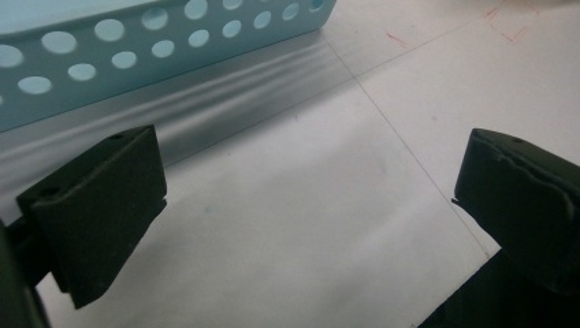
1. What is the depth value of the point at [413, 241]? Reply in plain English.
The point at [413, 241] sits about 0.131 metres away.
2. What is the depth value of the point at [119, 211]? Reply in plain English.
0.067 metres from the camera.
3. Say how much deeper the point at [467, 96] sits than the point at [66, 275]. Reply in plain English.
Approximately 0.111 metres.
